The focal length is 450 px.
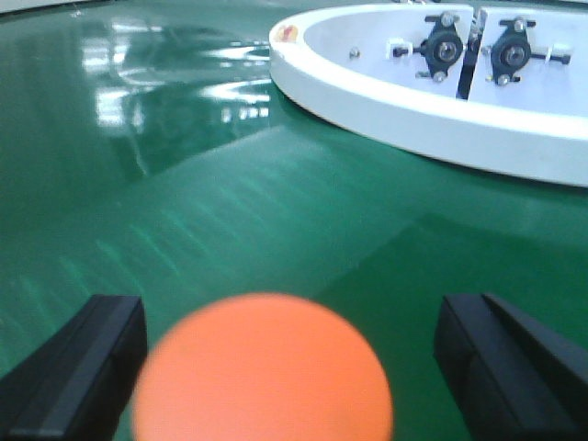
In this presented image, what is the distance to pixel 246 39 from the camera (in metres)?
0.62

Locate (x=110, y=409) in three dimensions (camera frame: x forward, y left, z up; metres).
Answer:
(0.091, 0.036, -0.040)

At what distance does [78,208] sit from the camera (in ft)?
0.83

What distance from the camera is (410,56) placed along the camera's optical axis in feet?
2.33

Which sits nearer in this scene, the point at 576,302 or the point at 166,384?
the point at 166,384

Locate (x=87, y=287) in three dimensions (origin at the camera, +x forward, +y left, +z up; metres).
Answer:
(0.200, 0.090, -0.036)

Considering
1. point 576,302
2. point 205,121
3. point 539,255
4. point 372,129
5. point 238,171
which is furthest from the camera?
point 205,121

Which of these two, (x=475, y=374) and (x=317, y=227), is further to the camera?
(x=317, y=227)

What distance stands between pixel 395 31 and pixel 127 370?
27.30 inches

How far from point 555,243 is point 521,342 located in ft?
0.57

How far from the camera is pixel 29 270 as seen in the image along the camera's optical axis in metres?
0.21

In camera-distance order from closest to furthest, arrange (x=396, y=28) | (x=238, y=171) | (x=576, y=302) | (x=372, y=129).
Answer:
1. (x=576, y=302)
2. (x=238, y=171)
3. (x=372, y=129)
4. (x=396, y=28)

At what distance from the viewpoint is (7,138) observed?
1.068ft

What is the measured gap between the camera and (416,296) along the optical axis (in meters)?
0.20

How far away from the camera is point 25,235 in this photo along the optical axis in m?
0.23

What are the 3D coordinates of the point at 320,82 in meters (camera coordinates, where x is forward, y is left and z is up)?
(0.360, -0.021, 0.098)

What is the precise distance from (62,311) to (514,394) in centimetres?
17.0

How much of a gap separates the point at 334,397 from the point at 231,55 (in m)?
0.53

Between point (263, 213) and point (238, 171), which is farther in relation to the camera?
point (238, 171)

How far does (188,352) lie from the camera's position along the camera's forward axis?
7.9 cm

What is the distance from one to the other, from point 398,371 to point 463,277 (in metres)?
0.07

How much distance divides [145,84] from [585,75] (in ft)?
2.14

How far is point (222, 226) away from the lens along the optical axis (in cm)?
24.2
